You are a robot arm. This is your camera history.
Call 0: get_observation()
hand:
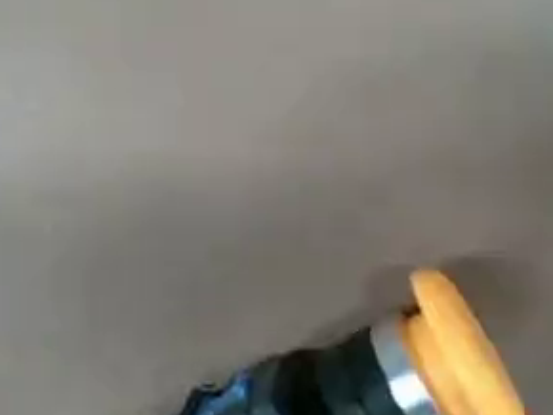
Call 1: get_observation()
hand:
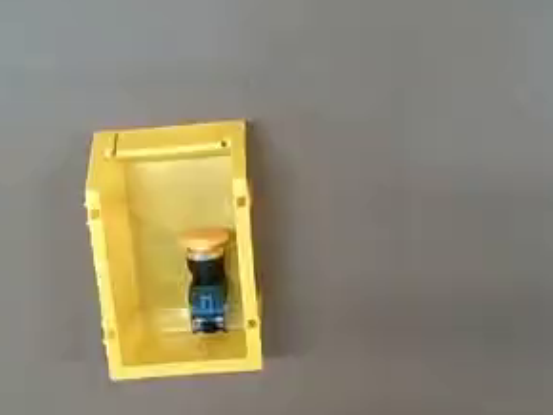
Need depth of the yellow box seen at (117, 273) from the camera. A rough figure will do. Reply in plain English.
Roughly 55 cm from the viewpoint.
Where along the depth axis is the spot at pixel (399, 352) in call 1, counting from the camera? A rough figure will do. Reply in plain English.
Looks like 61 cm.
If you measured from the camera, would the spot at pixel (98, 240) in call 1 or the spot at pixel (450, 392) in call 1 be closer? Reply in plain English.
Going with the spot at pixel (98, 240) in call 1.
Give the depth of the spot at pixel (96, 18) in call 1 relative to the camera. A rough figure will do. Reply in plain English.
The camera is 58 cm from the spot at pixel (96, 18) in call 1.
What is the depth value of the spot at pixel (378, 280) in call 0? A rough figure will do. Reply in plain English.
16 cm, roughly.
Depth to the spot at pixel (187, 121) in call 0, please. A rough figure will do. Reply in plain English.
15 cm.
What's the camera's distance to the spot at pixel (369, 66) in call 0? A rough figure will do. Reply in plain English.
It's roughly 15 cm from the lens.
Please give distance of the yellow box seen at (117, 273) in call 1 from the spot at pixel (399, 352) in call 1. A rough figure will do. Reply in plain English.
Roughly 24 cm in a straight line.
